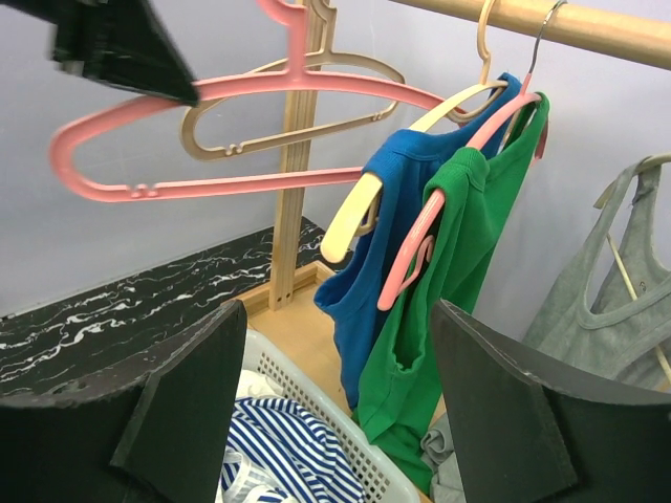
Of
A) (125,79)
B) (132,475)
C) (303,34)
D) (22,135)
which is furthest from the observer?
(22,135)

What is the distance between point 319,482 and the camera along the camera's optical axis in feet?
1.49

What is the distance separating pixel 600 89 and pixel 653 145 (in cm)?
10.0

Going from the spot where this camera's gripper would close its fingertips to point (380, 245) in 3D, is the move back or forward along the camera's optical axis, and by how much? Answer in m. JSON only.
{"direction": "forward", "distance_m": 0.247}

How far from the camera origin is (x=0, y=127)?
0.60 metres

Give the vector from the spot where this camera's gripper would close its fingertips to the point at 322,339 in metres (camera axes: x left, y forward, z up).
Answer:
(0.030, 0.606, -0.133)

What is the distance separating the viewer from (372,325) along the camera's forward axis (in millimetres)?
469

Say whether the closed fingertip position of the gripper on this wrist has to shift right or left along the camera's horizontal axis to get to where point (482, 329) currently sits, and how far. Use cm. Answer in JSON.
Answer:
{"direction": "right", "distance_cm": 4.0}

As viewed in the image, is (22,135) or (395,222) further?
(22,135)

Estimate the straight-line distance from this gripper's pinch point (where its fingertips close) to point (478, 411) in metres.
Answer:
0.07

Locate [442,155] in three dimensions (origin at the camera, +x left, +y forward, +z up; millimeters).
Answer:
(-98, 389, 95)

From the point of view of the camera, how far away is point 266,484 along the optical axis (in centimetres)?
41.6

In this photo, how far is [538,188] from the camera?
646 mm

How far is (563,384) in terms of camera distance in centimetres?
7.2

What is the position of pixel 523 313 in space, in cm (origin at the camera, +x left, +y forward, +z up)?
(-33.4, 74.3, -10.5)

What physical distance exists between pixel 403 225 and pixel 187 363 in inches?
12.98

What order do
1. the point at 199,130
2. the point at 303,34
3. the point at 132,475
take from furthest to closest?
the point at 199,130, the point at 303,34, the point at 132,475

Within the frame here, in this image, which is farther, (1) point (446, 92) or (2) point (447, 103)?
(1) point (446, 92)

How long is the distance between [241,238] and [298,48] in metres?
0.68

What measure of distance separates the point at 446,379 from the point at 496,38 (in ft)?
2.11

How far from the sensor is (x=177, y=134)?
0.81 meters

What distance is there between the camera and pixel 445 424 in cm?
57.5

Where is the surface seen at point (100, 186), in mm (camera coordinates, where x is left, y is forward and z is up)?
(212, 360, 62)

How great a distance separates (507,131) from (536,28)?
0.346 feet

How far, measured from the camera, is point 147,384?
76mm

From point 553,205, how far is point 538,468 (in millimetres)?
654

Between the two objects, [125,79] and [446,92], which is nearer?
[125,79]
